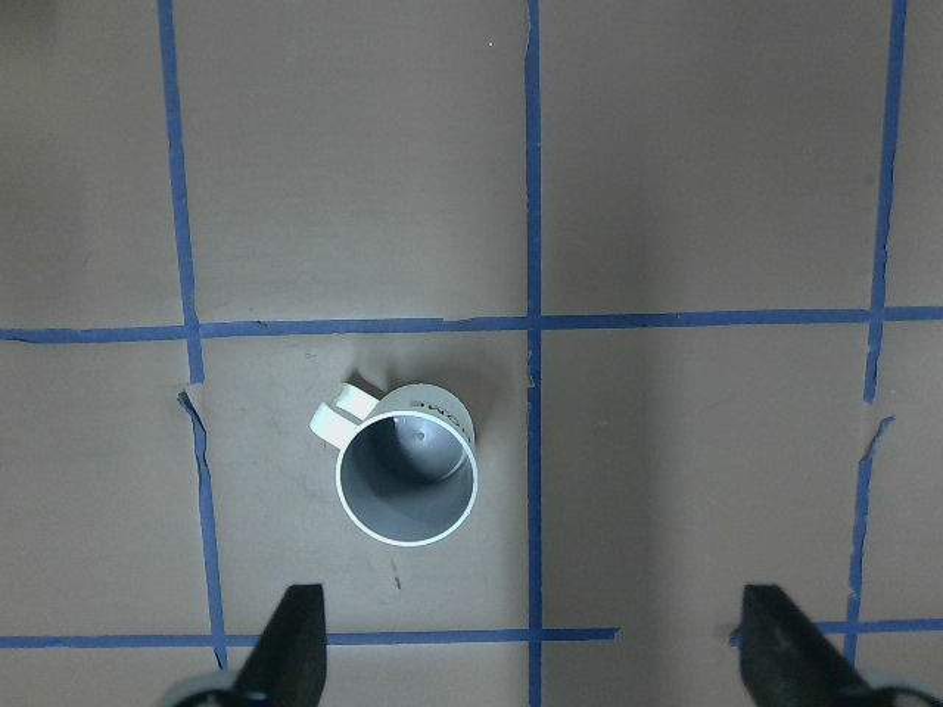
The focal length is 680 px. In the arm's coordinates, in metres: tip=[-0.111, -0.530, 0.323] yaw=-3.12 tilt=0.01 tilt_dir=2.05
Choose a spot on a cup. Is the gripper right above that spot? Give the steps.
Cup: pixel (407, 467)
Going straight down, the gripper lands at: (494, 380)
Error right in the image ~ -0.064 m
Error up in the image ~ -0.063 m
Image right, in the arm's axes = (cos(yaw), sin(yaw)) = (cos(-3.12), sin(-3.12)) = (-1.000, -0.022)
Image up, in the arm's axes = (-sin(yaw), cos(yaw)) = (0.022, -1.000)
Move = error right * image right + error up * image up = -0.064 * (-1.000, -0.022) + (-0.063) * (0.022, -1.000) = (0.063, 0.064) m
New position = tip + move = (-0.111, -0.530) + (0.063, 0.064) = (-0.048, -0.466) m
Distance to move = sqrt(0.063**2 + 0.064**2) = 0.090 m
Lined up (within 0.02 m)? 0.090 >= 0.02, so no
